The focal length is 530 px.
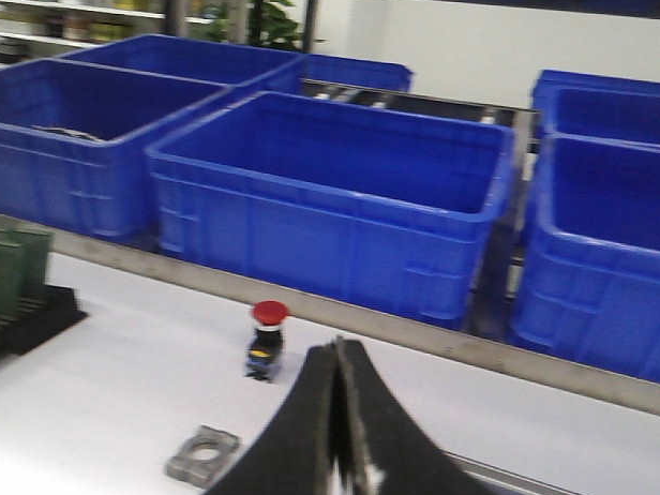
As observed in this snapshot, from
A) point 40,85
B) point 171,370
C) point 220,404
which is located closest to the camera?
point 220,404

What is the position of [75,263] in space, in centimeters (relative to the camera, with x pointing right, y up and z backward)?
(-35.6, -2.2, -74.1)

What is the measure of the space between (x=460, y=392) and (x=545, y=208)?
0.214 metres

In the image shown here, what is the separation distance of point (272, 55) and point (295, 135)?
1.256ft

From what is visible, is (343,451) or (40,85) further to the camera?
(40,85)

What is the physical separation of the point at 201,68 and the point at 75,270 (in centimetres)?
71.5

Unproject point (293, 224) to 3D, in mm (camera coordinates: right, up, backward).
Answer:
(-43, 27, -618)

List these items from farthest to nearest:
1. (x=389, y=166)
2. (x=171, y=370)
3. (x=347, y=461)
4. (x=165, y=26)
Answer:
1. (x=165, y=26)
2. (x=389, y=166)
3. (x=171, y=370)
4. (x=347, y=461)

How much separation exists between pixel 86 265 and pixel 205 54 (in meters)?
0.706

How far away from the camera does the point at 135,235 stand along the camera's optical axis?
75.1cm

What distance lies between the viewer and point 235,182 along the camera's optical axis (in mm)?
614

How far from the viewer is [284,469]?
0.070 metres

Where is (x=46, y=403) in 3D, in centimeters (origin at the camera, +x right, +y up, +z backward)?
(-25.8, -14.2, -48.7)

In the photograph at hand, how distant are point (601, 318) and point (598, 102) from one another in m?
0.628

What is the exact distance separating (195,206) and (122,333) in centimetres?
17.2

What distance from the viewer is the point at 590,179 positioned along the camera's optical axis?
0.772m

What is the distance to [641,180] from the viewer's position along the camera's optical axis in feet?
2.457

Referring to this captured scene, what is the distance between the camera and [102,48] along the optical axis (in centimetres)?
115.4

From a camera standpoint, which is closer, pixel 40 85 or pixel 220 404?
pixel 220 404

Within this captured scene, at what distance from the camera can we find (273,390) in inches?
21.01

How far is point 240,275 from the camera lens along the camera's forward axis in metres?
0.673

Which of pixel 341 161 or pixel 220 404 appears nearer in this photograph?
pixel 220 404

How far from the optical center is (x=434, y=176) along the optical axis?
844mm
